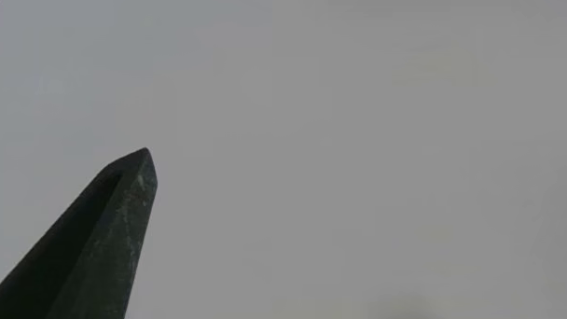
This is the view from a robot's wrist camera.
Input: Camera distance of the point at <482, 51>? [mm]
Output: 300 mm
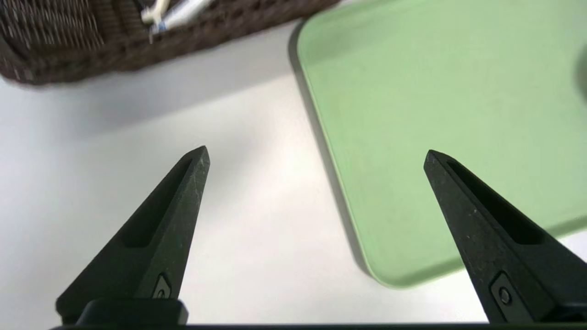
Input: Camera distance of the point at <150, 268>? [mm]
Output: 70 mm
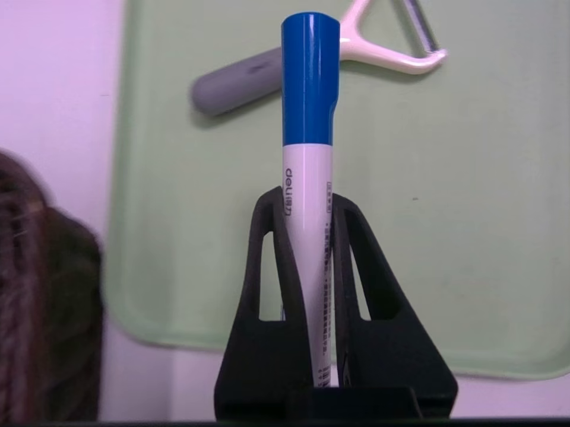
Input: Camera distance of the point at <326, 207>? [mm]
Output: 124 mm
